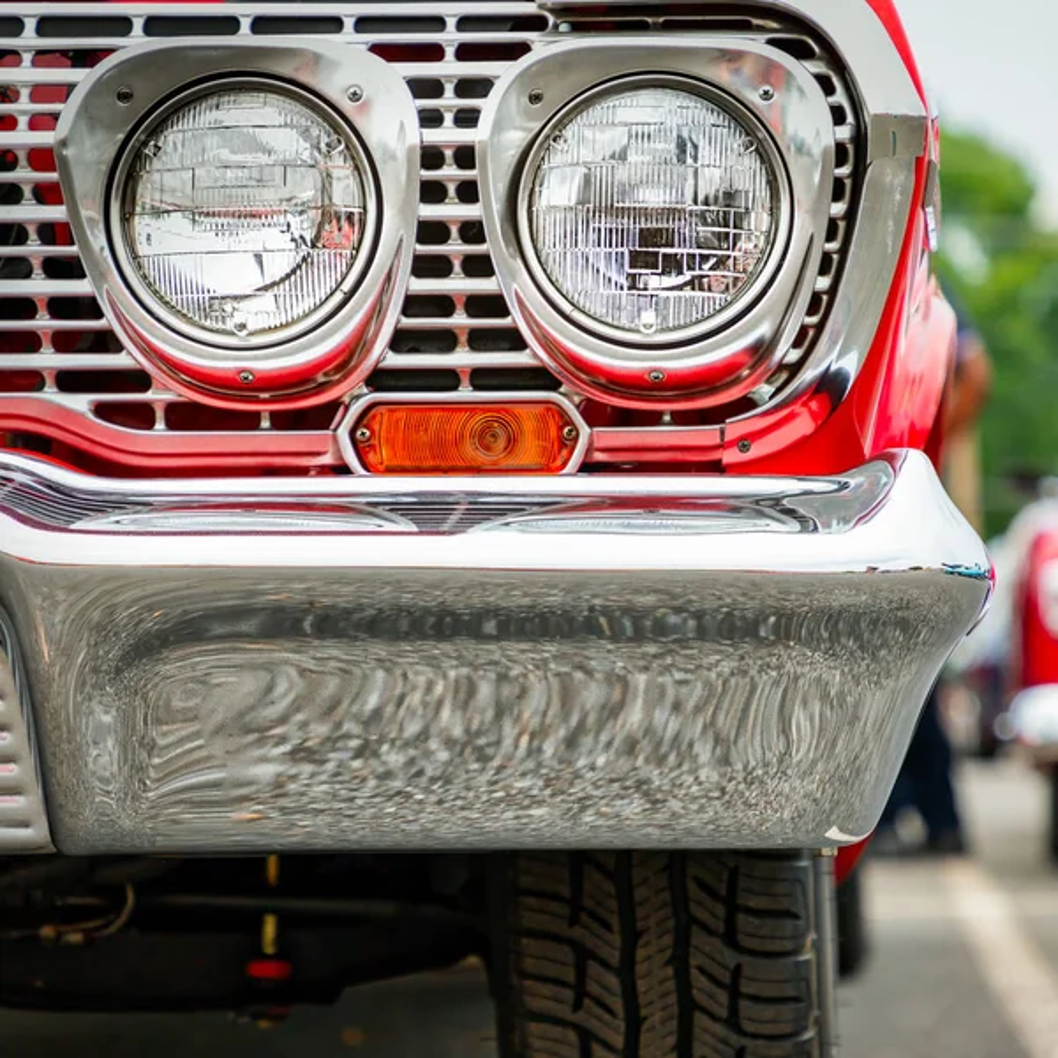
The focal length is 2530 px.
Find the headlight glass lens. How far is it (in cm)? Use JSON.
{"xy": [244, 210], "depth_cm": 142.8}
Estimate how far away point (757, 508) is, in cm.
135.3
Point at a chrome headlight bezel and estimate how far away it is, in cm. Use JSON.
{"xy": [794, 245], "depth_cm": 142.8}
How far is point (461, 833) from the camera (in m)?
1.348
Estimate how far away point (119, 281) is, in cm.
142.6
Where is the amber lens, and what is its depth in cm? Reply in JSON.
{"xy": [464, 439], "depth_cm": 145.4}
